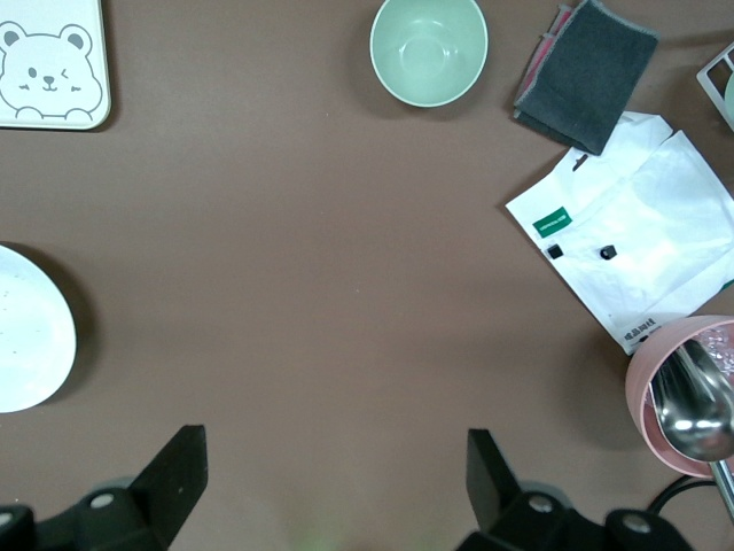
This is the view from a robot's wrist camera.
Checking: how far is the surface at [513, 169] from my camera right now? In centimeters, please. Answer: 52.9 centimeters from the camera.
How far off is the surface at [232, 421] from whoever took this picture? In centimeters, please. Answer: Estimated at 60.6 centimeters.
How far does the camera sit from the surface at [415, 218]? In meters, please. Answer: Roughly 0.543 meters from the viewpoint.
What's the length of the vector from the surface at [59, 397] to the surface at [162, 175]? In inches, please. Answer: Around 13.4 inches.
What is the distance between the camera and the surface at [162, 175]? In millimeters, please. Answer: Somewhere near 529 millimeters.
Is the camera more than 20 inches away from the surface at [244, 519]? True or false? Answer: true
